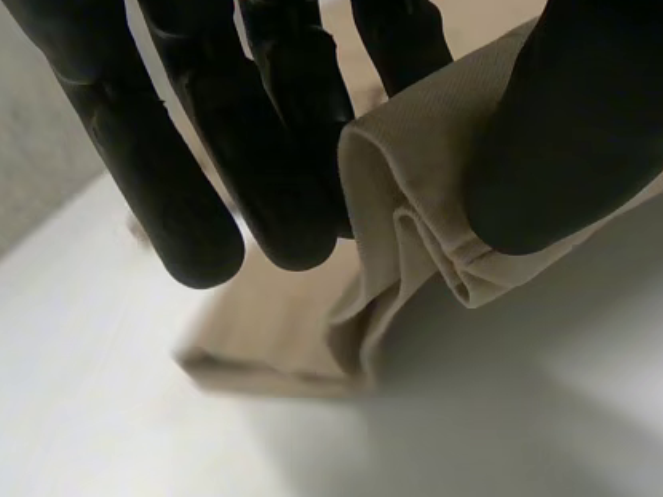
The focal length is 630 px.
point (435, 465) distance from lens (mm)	180
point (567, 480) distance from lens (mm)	154
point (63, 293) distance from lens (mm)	486
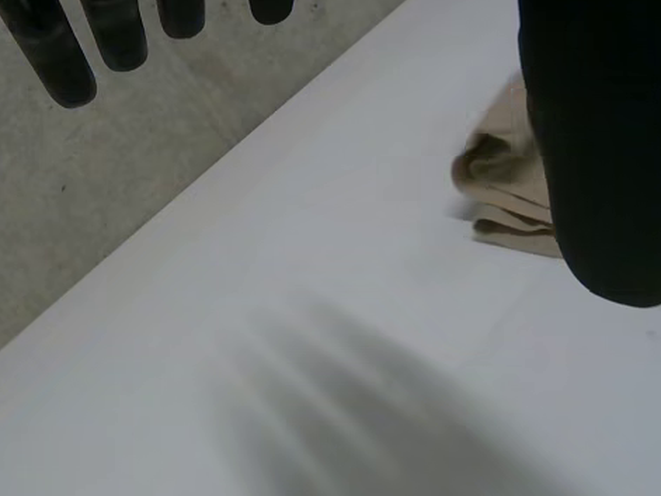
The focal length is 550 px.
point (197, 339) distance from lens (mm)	401
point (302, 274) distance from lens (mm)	389
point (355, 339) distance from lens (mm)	309
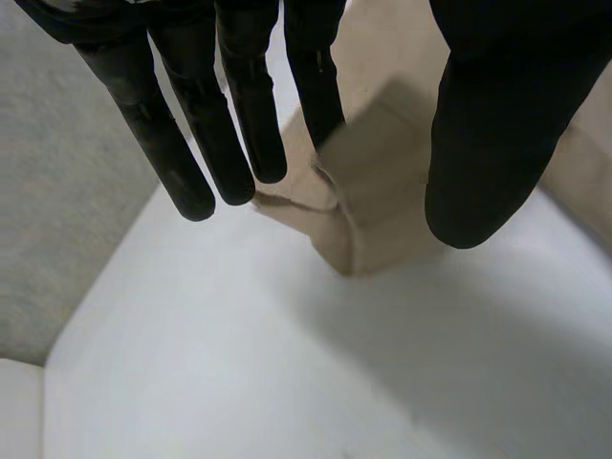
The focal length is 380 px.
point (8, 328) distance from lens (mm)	584
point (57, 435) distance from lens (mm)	429
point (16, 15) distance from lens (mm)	502
